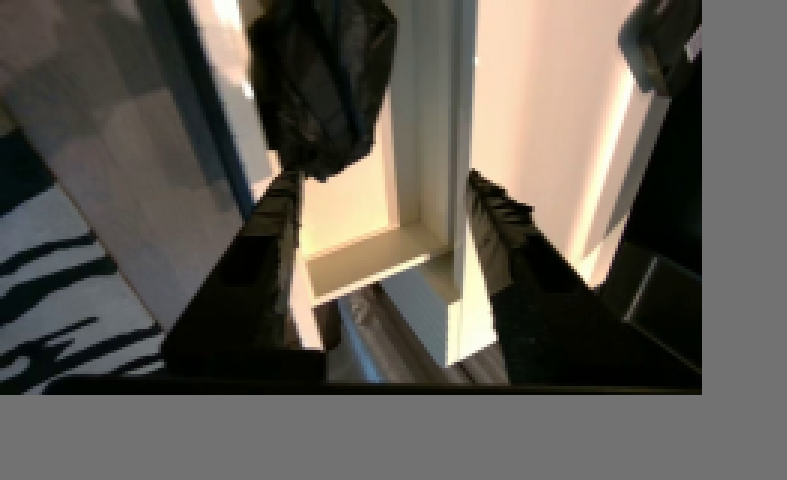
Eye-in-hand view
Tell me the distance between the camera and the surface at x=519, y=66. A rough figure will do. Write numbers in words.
twenty-nine centimetres

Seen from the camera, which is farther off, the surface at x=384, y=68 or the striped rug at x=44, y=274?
the striped rug at x=44, y=274

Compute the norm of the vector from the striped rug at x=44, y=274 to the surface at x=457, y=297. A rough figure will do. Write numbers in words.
sixty-eight centimetres

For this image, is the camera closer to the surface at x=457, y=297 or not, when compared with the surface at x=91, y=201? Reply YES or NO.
YES

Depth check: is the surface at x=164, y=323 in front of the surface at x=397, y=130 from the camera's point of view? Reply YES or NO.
NO

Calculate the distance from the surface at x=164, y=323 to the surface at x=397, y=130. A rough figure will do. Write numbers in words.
sixty-eight centimetres

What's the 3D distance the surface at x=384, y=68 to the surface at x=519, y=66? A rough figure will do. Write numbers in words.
eleven centimetres

